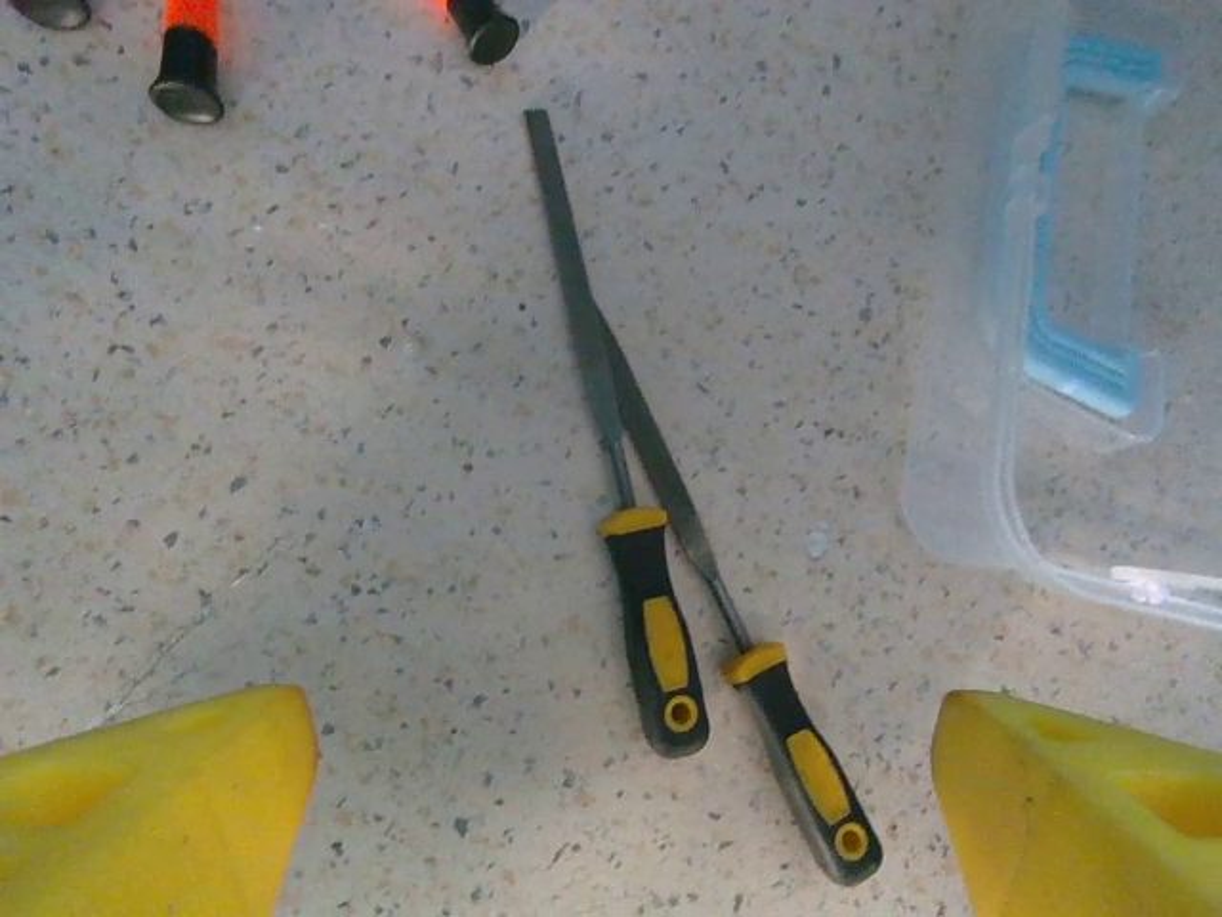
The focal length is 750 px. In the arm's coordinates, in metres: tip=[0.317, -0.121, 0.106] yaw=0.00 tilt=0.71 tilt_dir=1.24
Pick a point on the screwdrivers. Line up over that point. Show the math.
Screwdrivers: pixel (188, 62)
Spot straight below the gripper: (519, 665)
Offset right in the image ≈ -0.086 m
Offset up in the image ≈ 0.141 m
Image right, in the arm's axes = (cos(yaw), sin(yaw)) = (cos(0.00), sin(0.00)) = (1.000, 0.000)
Image up, in the arm's axes = (-sin(yaw), cos(yaw)) = (0.000, 1.000)
Move = offset right × image right + offset up × image up = -0.086 × (1.000, 0.000) + 0.141 × (0.000, 1.000) = (-0.086, 0.141) m
Target = tip + move = (0.317, -0.121) + (-0.086, 0.141) = (0.231, 0.020) m
Distance to move = √((-0.086)² + 0.141²) = 0.165 m
Lined up before moving (within 0.02 m)? 0.165 ≥ 0.02, so no
